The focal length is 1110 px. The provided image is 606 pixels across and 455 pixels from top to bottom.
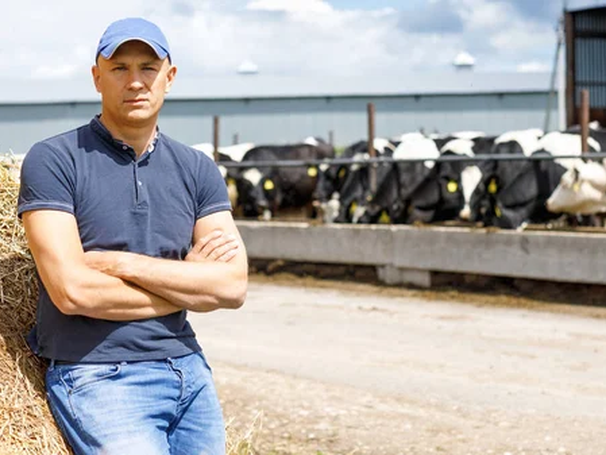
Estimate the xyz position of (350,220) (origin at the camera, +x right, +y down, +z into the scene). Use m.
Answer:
(0.76, -0.11, 17.78)

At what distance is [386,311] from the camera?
11394 mm

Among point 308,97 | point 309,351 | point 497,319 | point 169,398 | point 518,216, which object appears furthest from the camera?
point 308,97

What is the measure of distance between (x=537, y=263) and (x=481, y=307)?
795 millimetres

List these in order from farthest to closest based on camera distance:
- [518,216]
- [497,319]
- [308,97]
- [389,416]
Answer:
[308,97] > [518,216] > [497,319] > [389,416]

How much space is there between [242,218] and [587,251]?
34.1ft

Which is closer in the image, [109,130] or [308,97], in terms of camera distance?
[109,130]

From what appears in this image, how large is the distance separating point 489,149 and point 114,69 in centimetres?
1509

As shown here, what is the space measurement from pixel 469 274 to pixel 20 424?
9.73 metres

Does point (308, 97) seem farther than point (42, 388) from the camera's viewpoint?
Yes

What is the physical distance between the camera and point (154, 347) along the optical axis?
11.5ft

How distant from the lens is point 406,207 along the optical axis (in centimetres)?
1725

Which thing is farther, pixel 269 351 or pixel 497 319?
pixel 497 319

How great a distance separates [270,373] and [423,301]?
4439 mm

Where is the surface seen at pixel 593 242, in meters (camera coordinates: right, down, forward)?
(2.97, 0.15, 11.40)

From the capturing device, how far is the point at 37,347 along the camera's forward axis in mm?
3706

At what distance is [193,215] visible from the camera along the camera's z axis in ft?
12.3

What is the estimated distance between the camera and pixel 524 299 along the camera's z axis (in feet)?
39.1

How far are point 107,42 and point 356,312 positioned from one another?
799cm

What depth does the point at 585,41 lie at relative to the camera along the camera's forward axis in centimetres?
2261

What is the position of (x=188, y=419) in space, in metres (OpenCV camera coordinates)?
(-0.37, 0.62, 3.58)

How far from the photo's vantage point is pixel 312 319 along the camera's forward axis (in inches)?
427

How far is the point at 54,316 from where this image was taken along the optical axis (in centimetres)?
354
